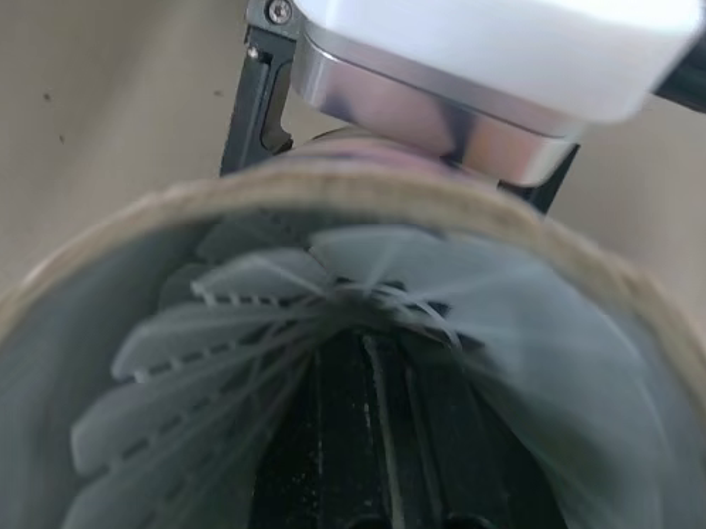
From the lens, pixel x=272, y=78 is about 5 inches away.
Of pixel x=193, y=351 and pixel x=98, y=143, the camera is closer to pixel x=193, y=351.
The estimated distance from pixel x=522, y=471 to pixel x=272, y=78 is 4 inches.
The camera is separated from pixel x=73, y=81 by 8 inches.
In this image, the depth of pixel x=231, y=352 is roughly 3 inches.
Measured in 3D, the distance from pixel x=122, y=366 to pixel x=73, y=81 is 6 inches.
